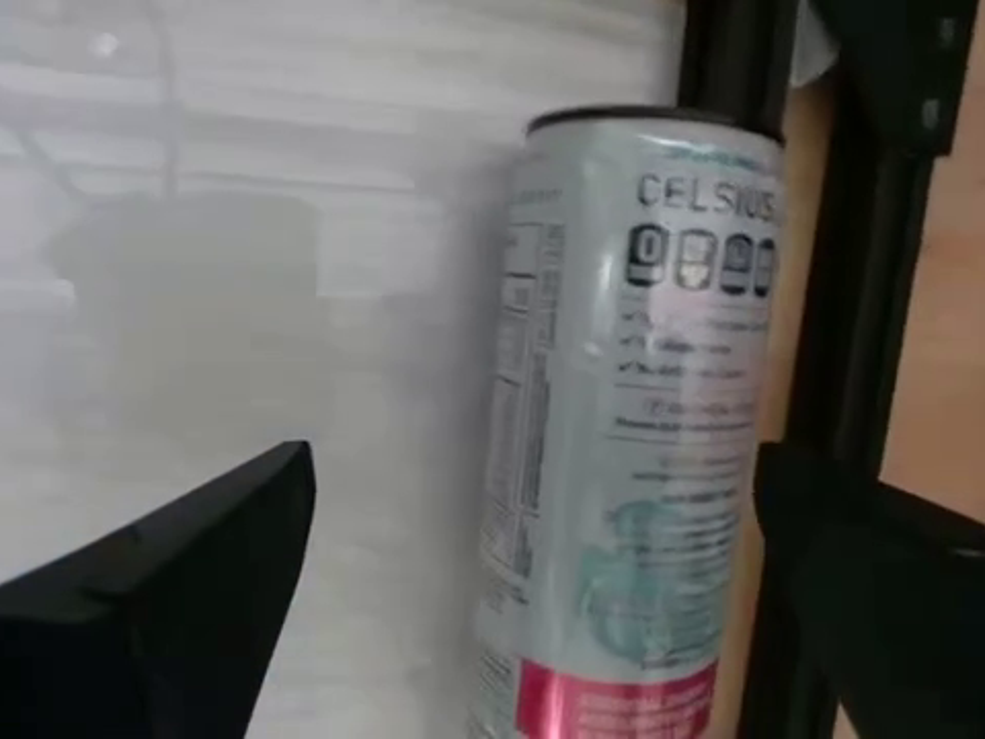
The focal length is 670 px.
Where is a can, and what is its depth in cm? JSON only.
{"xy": [647, 208], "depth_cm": 12.0}
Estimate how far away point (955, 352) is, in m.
0.219
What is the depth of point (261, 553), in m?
0.086
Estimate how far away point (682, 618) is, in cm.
13.4
